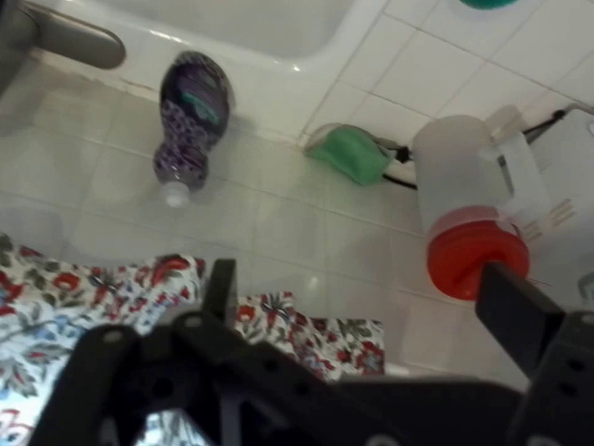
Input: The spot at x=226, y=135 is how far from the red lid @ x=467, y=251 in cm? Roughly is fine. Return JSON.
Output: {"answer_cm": 38}
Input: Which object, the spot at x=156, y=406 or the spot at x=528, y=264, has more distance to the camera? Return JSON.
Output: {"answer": "spot at x=528, y=264"}
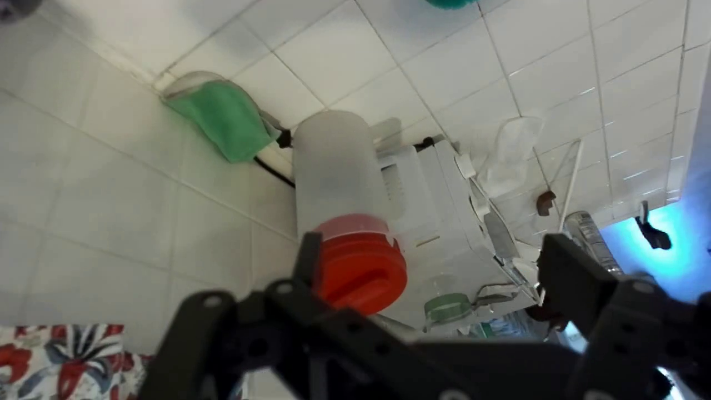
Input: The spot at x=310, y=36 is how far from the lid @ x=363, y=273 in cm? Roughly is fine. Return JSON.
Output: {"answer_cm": 27}
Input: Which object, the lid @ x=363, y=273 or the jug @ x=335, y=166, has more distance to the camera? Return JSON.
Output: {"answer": "jug"}
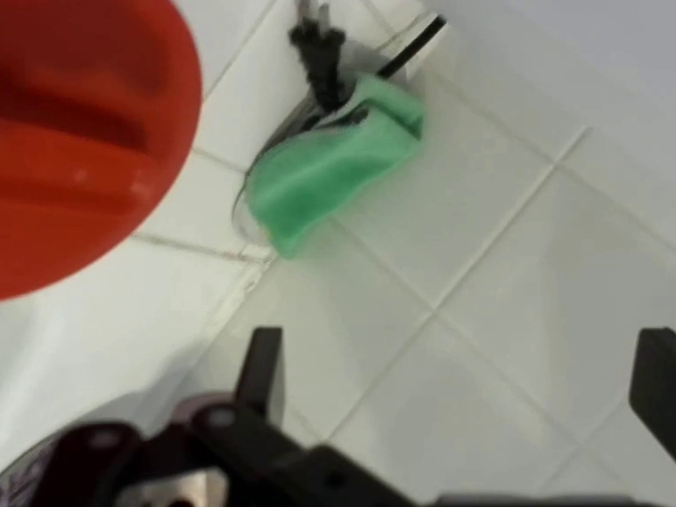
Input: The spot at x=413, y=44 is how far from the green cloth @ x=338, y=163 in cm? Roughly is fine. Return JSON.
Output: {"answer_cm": 8}
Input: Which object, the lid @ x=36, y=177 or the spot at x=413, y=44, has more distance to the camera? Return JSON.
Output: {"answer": "spot at x=413, y=44"}
